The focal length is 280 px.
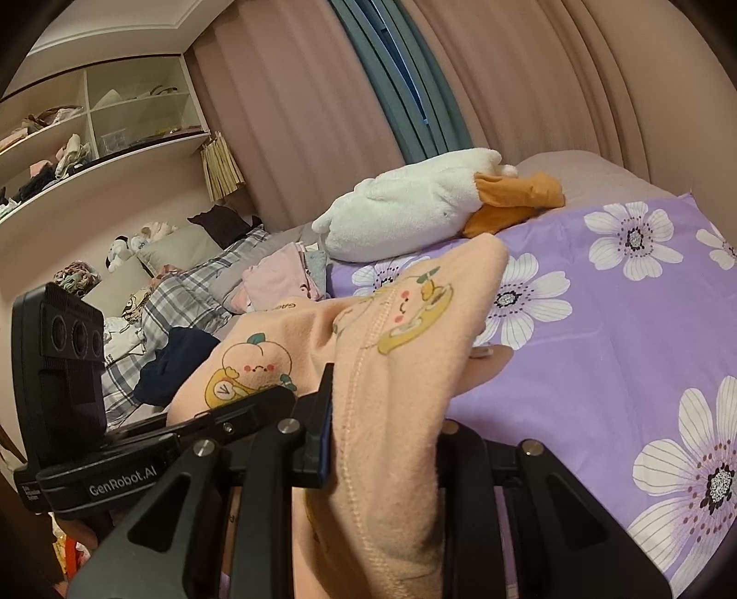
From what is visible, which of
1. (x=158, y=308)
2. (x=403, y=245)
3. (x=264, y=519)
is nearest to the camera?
(x=264, y=519)

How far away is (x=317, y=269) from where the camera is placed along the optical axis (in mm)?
786

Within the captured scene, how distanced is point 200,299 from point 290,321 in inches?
45.17

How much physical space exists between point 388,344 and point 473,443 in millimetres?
42

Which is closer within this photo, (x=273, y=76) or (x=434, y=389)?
(x=434, y=389)

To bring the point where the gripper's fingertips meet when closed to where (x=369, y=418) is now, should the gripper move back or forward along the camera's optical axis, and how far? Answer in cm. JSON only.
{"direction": "back", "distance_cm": 5.1}

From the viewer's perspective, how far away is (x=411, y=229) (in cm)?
62.8

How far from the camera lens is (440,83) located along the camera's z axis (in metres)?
1.007

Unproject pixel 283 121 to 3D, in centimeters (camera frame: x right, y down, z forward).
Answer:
(-50.9, -106.2, 137.6)

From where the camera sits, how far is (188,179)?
4.946 ft

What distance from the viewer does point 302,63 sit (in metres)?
1.140

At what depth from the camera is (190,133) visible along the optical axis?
131.6 centimetres

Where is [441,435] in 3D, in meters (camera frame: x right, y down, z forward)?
(0.021, 0.039, 0.074)

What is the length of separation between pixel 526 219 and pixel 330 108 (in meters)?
1.240

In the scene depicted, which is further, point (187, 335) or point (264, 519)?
point (187, 335)

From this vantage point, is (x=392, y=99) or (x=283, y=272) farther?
(x=392, y=99)

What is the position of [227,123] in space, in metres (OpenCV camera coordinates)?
(-0.954, -1.199, 1.458)

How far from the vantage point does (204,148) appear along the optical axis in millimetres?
1469

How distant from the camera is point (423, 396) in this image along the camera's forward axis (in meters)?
0.072

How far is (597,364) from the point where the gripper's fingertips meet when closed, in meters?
0.314

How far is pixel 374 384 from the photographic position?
85mm

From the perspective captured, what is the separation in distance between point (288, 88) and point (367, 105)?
0.517 meters

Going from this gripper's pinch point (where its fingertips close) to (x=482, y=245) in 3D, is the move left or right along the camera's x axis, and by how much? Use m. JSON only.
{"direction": "right", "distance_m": 0.039}

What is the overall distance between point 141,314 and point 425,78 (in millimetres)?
1613

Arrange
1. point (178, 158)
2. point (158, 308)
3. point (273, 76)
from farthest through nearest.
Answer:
point (178, 158) → point (273, 76) → point (158, 308)

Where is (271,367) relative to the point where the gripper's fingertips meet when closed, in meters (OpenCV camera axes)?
(-0.052, -0.002, 0.009)
